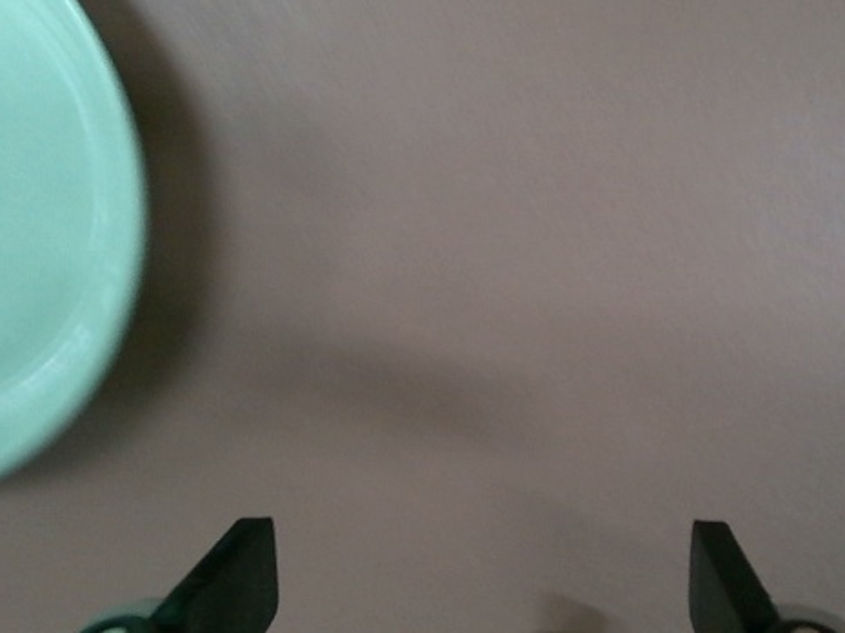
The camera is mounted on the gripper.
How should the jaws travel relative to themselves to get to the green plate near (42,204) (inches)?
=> Left by 5.7 inches, up by 3.3 inches, forward by 2.6 inches.
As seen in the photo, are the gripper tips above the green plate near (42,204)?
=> No.
